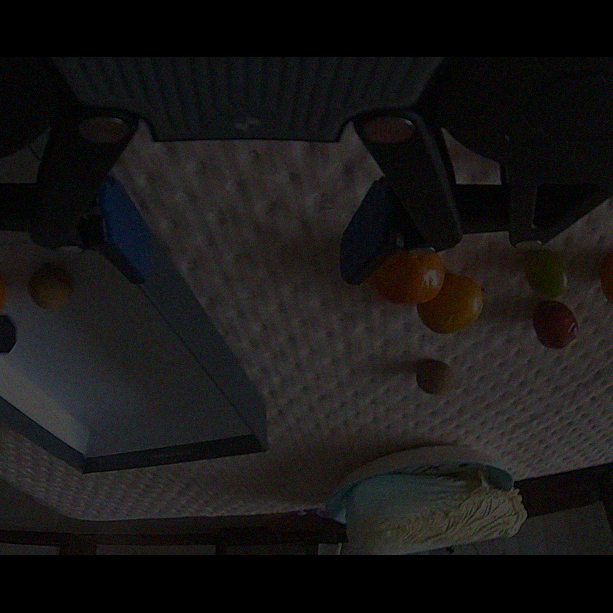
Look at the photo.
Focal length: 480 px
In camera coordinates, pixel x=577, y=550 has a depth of 143.3 cm.
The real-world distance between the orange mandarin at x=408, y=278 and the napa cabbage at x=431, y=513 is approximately 29.8 cm.
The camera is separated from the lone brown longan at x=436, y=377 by 32.5 cm.
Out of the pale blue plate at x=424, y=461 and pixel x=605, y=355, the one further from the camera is the pale blue plate at x=424, y=461.
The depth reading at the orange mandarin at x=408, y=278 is 23.0 cm.
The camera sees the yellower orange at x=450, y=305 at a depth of 25.7 cm.
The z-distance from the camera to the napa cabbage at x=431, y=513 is 42.7 cm.
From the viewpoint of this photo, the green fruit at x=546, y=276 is 24.7 cm away.
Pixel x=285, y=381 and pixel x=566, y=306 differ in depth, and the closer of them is pixel x=566, y=306.
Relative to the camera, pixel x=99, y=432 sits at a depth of 38.1 cm.
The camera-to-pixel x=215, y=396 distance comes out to 34.4 cm.
